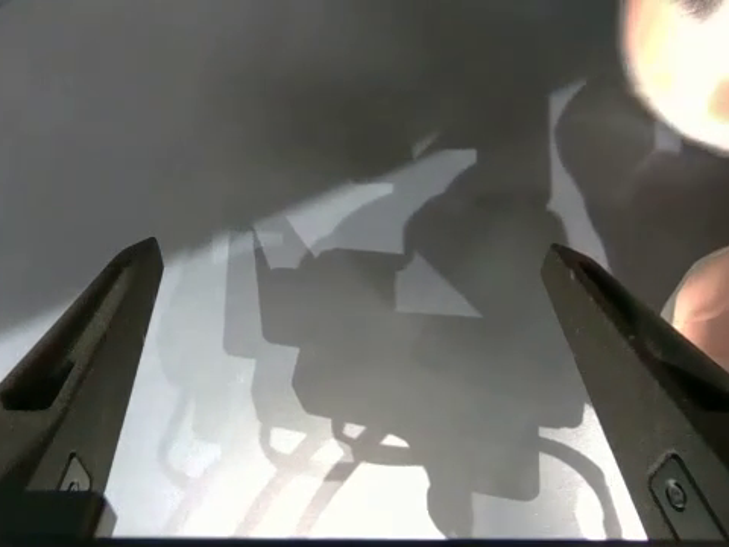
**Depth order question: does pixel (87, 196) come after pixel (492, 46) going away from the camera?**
yep

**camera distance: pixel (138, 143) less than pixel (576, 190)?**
nope

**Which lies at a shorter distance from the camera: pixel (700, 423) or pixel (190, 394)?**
pixel (700, 423)

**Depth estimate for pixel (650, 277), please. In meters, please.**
about 0.150 m

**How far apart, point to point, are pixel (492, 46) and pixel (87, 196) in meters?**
about 0.166 m

